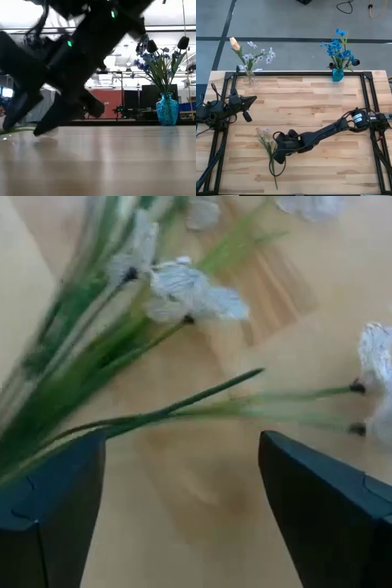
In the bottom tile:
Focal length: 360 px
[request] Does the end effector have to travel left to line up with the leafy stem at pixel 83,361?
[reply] yes
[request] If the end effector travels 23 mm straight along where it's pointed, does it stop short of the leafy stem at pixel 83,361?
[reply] yes
